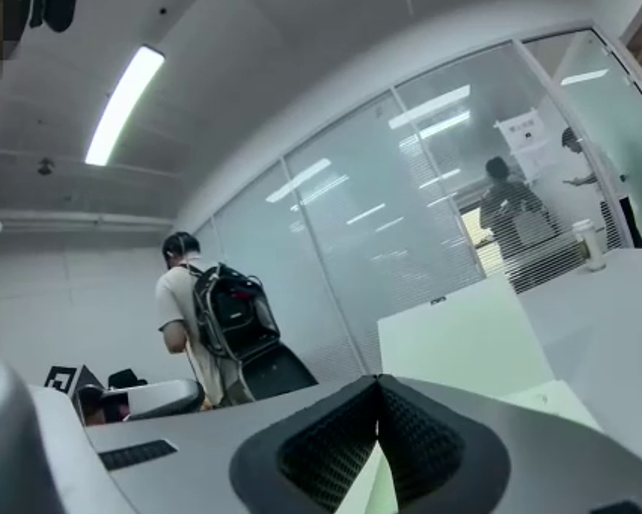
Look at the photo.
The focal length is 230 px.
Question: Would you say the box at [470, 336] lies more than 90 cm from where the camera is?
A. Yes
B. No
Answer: B.

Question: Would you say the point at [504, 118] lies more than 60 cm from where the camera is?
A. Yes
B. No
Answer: A.

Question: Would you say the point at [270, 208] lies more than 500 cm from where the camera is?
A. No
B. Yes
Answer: A.

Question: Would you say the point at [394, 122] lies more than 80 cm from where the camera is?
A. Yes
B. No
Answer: A.

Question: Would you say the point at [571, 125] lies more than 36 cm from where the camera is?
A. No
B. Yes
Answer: B.

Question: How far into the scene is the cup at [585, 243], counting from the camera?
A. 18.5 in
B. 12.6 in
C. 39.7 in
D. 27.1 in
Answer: A.

